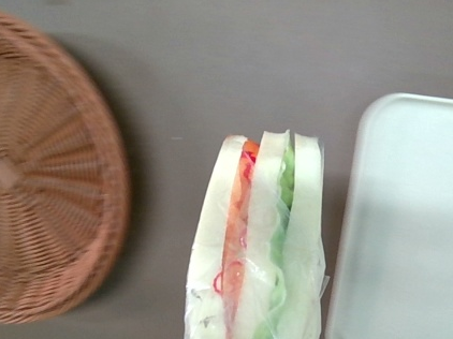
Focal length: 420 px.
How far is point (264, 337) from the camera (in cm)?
14.2
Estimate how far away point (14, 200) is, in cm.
43.2
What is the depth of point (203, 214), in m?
0.173
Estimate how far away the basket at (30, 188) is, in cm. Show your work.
Real size ≈ 27.0 cm
Edge pixels: (28, 27), (28, 321)
Apparent size = 321 − 27 = 294 px
Distance = focal length × real size ÷ apparent size = 420 × 27.0 ÷ 294 = 38.6 cm
